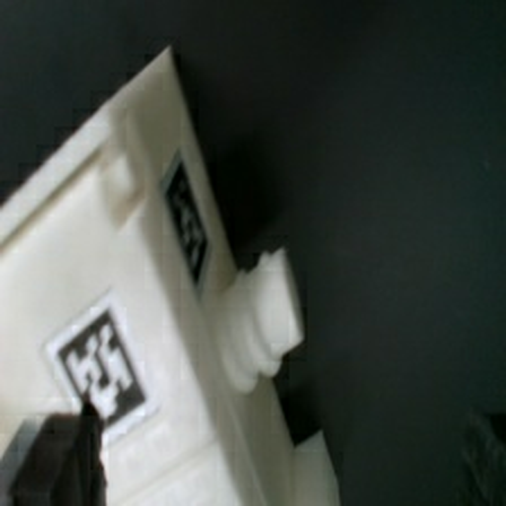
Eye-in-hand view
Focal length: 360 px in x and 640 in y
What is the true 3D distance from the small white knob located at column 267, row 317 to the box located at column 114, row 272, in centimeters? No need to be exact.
About 5cm apart.
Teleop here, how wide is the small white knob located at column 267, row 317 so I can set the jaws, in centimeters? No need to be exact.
My estimate is 3cm.
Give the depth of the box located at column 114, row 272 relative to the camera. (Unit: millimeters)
96mm from the camera.
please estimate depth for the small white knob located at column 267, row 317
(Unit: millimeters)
It's roughly 120mm from the lens.
